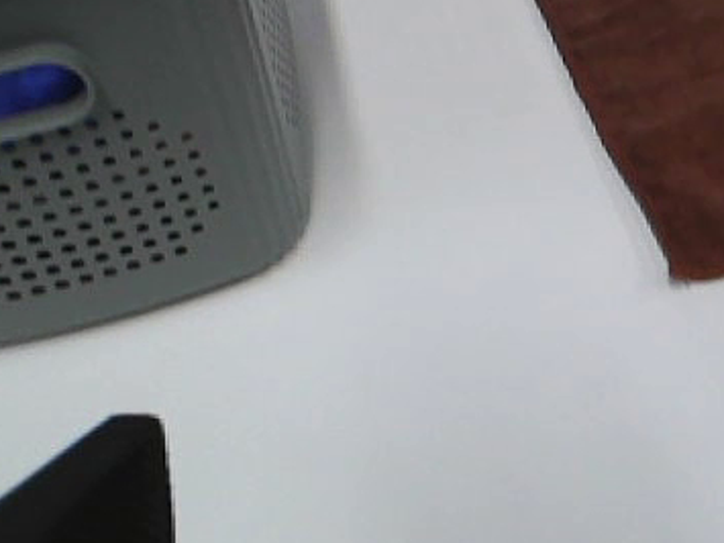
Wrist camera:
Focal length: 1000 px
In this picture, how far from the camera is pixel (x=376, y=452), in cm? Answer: Somewhere near 42.5 cm.
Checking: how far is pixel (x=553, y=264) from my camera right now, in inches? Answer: I'd estimate 18.6 in.
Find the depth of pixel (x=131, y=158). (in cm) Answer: Estimated at 40.8 cm.
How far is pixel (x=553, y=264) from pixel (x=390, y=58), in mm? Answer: About 184 mm apart.
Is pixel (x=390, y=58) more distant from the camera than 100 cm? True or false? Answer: false
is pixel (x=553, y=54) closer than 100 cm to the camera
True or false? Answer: true
